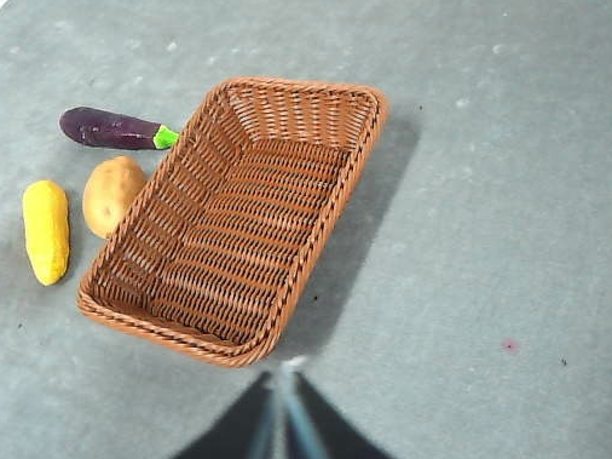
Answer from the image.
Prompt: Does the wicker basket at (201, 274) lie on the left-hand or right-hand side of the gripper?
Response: Left

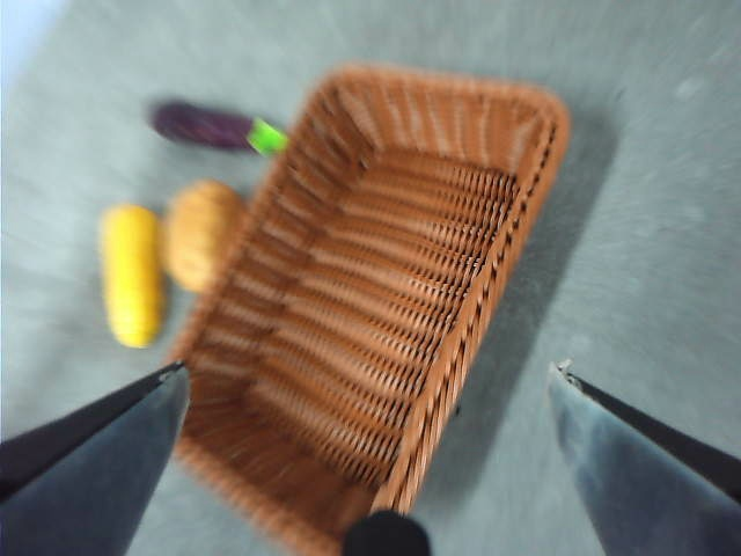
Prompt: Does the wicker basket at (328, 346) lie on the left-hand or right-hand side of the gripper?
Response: Left

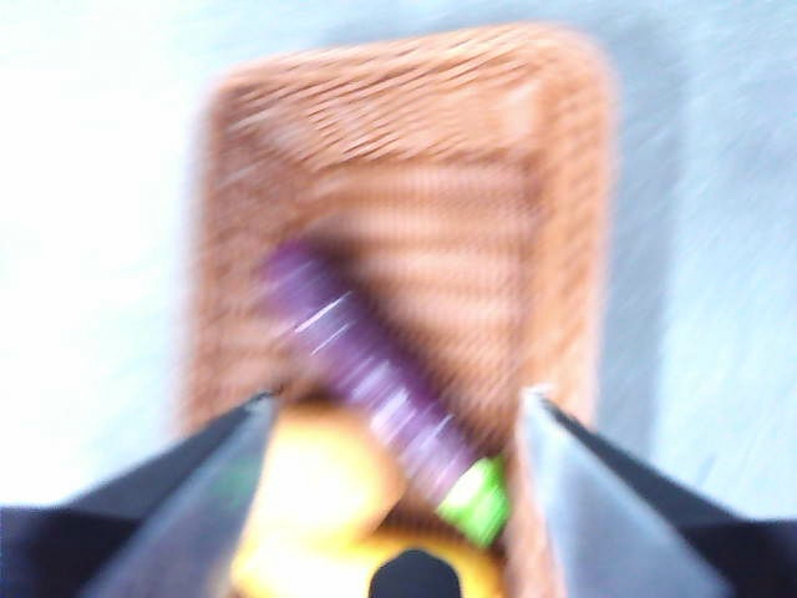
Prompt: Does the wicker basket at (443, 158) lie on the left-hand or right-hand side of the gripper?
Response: Right

